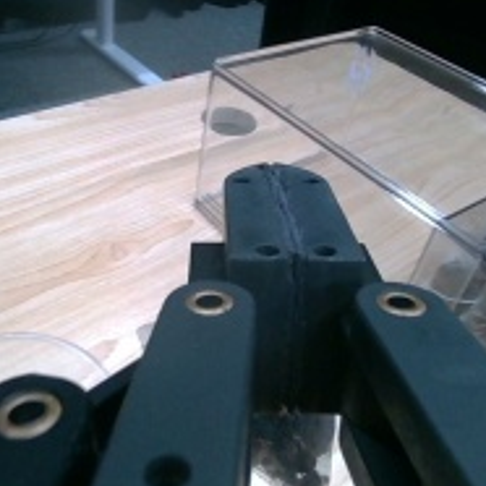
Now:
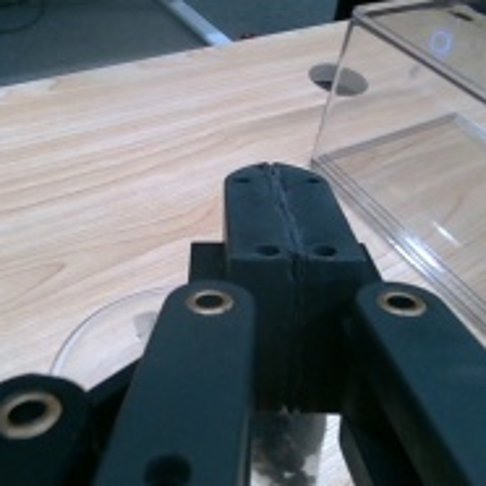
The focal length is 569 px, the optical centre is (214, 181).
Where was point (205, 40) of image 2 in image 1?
[136, 80]
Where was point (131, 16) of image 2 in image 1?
[63, 60]
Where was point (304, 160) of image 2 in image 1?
[190, 200]
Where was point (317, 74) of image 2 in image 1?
[208, 117]
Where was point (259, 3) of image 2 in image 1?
[190, 42]
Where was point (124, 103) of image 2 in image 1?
[17, 154]
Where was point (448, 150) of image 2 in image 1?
hidden
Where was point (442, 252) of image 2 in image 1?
hidden
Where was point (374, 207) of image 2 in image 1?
hidden
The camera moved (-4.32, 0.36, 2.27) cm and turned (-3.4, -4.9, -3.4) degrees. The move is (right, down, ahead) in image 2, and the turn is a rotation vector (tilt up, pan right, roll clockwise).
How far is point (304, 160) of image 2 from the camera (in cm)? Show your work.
Match in image 1: (190, 200)
Lens distortion: small
Without the rotation = (190, 200) rotated by (3.4, 4.9, 3.4) degrees = (239, 166)
Parallax in x = 239 - 304 = -65 px
Pixels from centre = 239 - 214 = 25 px
Depth = (focal length · move right - pixels from centre · move ahead) / parallax = (569 · (-4.32) - 25 · 2.27) / (-65) = (-2458.08 - 56.75) / (-65) = -2514.83 / (-65) = 38.7 cm
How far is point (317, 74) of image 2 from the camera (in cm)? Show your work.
Match in image 1: (208, 117)
Lens distortion: small
Without the rotation = (208, 117) rotated by (3.4, 4.9, 3.4) degrees = (262, 83)
Parallax in x = 262 - 317 = -55 px
Pixels from centre = 262 - 214 = 48 px
Depth = (focal length · move right - pixels from centre · move ahead) / parallax = (569 · (-4.32) - 48 · 2.27) / (-55) = (-2458.08 - 108.96) / (-55) = -2567.04 / (-55) = 46.7 cm
